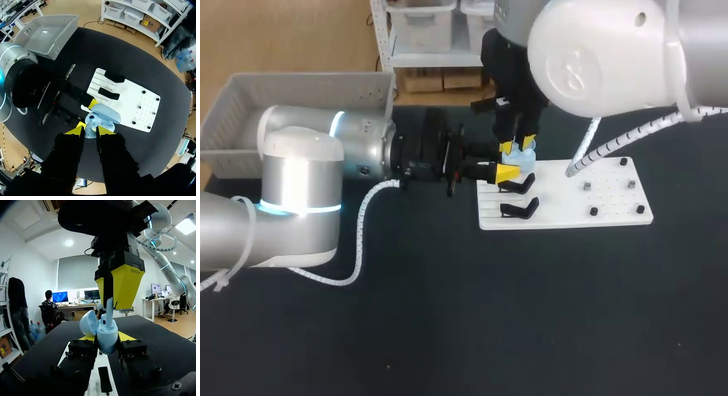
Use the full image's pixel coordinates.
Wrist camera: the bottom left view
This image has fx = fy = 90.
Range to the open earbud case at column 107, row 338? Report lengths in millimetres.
80 mm.

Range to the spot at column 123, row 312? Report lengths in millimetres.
1832 mm.

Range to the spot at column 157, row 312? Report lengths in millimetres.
2624 mm.

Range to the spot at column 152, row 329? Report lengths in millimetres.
367 mm.

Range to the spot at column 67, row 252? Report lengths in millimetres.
2548 mm.

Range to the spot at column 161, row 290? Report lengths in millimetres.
2499 mm.

